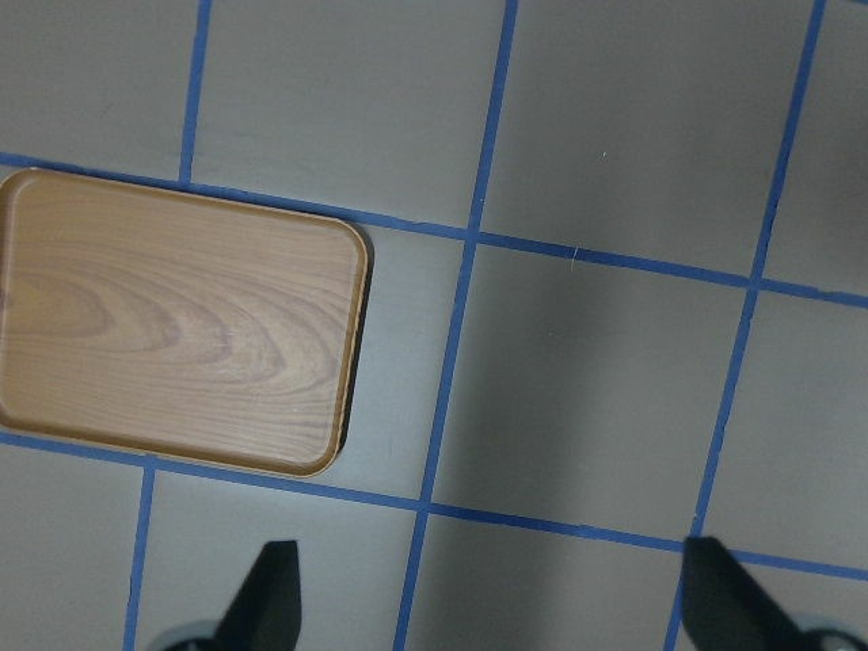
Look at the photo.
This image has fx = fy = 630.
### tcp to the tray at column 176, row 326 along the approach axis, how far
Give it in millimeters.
Roughly 375 mm ahead of the tips.

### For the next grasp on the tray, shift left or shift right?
The answer is left.

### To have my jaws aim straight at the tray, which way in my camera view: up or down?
Up.

